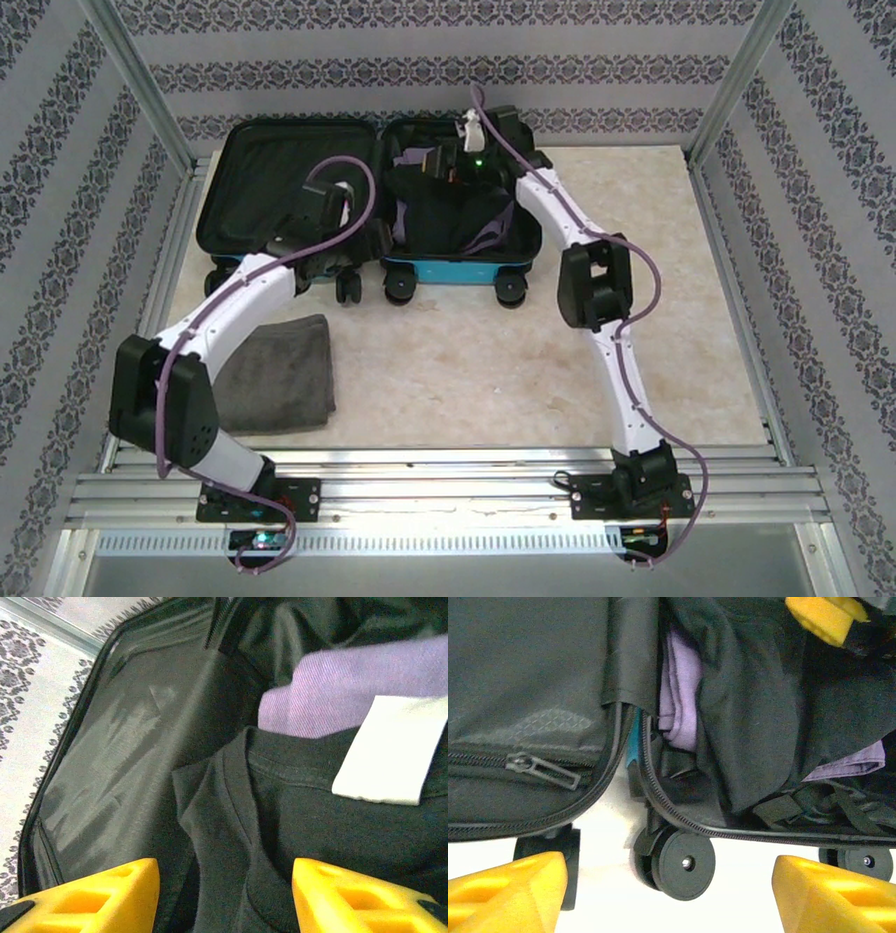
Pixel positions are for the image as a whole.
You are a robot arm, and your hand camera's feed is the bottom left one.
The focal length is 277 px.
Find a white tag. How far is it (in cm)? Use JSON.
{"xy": [392, 751], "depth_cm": 10.3}
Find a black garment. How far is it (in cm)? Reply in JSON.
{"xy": [336, 834], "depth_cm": 10.8}
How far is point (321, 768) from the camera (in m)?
0.128
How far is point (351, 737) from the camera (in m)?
0.121
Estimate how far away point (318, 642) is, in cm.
19.0
